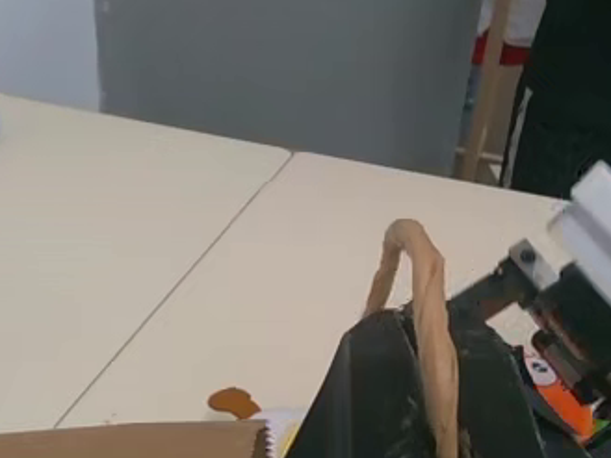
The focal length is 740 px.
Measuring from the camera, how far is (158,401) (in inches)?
15.45

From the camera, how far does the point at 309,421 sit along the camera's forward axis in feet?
0.23

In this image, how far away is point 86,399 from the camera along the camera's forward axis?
0.39m

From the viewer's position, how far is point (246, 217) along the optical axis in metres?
0.57

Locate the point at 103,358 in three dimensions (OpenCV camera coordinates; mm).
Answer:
(-115, 75, 422)

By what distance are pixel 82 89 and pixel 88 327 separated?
573mm

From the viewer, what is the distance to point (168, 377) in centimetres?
40.9

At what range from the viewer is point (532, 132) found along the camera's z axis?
37.00 inches

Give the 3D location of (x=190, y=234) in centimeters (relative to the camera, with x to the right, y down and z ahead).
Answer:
(-8.4, 0.5, 54.9)

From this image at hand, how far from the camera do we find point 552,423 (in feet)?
0.22

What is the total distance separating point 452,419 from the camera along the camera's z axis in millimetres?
63

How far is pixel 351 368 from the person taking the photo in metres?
0.07

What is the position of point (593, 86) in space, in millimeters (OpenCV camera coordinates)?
(352, -175, 886)
